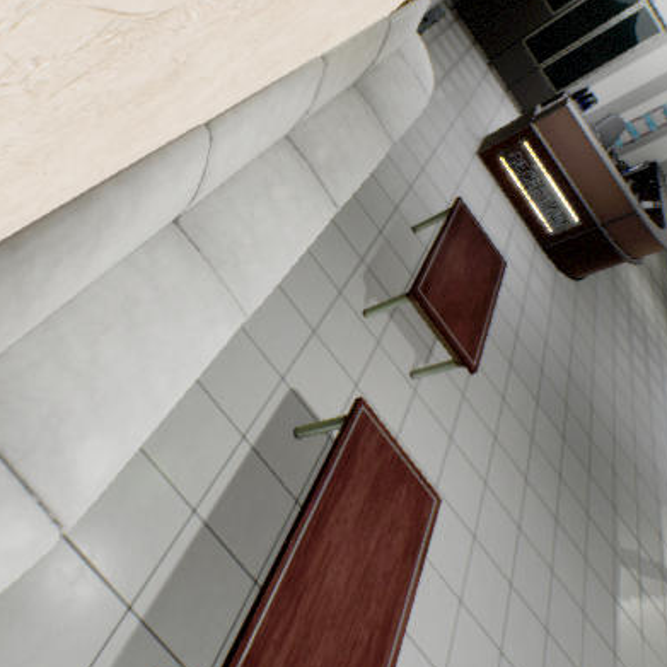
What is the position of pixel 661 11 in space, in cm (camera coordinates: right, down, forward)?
(489, -491, 841)

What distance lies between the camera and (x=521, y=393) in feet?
19.4

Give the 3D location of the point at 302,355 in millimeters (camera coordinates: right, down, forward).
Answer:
(-224, 128, 3710)

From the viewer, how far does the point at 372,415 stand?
126 inches

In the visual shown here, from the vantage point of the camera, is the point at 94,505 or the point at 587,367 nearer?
the point at 94,505

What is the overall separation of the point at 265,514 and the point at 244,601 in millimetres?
419

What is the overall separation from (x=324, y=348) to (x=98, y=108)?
9.30 feet

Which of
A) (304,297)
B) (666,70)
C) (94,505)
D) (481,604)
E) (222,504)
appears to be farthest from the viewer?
(666,70)

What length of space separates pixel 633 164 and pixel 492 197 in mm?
4268

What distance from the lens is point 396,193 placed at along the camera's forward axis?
5387 millimetres

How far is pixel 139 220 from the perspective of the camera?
1871mm

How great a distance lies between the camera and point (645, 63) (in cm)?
890

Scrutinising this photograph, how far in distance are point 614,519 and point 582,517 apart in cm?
78

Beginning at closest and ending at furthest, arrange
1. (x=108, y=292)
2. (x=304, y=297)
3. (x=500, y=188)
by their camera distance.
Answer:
(x=108, y=292) < (x=304, y=297) < (x=500, y=188)

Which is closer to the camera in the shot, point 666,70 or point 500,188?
point 500,188

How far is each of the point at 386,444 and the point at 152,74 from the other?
95.9 inches

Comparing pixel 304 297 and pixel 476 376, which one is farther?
pixel 476 376

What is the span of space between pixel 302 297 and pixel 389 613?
1.92m

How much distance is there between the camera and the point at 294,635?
2406 millimetres

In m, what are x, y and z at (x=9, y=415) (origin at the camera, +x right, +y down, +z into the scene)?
(-1.04, 0.26, 1.68)

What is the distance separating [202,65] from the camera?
1.53 meters

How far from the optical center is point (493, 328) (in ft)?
19.6

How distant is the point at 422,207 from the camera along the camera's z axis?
5.69 meters
